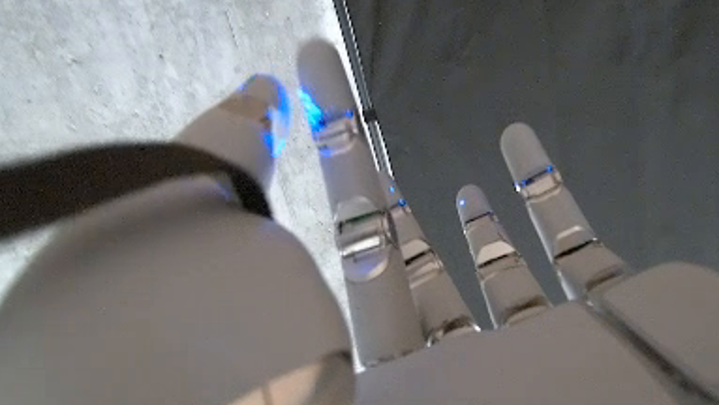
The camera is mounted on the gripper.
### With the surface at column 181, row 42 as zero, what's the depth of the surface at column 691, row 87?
approximately -271 millimeters

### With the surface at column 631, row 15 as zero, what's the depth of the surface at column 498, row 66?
approximately 151 millimeters

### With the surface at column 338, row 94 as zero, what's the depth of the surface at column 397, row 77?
approximately 639 millimeters

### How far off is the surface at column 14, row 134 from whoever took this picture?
approximately 582 millimeters

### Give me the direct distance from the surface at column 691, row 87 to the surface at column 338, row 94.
approximately 463 millimeters

